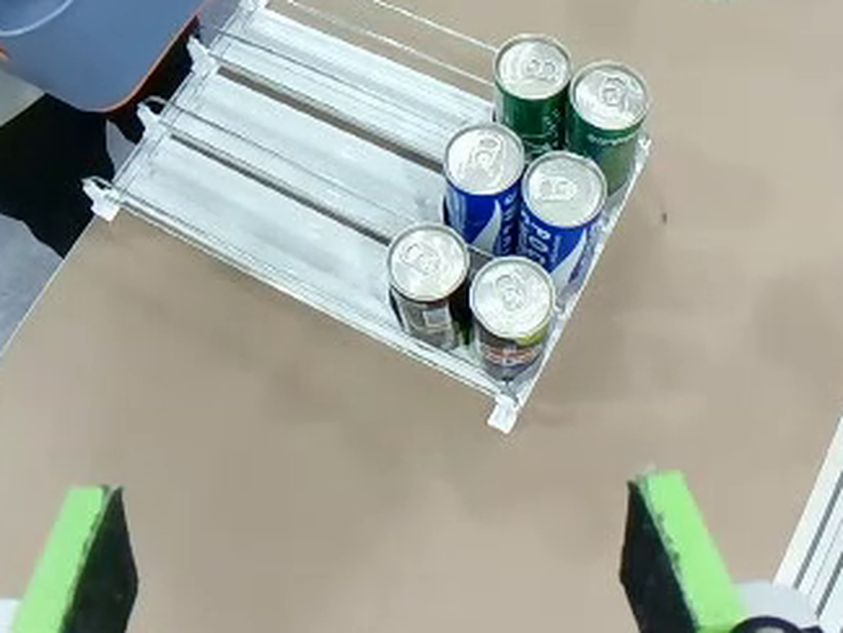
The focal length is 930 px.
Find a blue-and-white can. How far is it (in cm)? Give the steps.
Pixel: (483, 154)
Endpoints: (446, 184), (519, 192)
Apparent span = sqrt((519 - 446)^2 + (192 - 184)^2) = 73 px
True span ≈ 4.5 cm
Depth = focal length * true span / apparent span = 930 * 4.5 / 73 = 57.3 cm
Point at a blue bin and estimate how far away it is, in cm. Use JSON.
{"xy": [84, 32], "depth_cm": 49.5}
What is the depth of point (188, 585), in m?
0.619
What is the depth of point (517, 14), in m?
0.790
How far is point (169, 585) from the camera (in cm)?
62.0
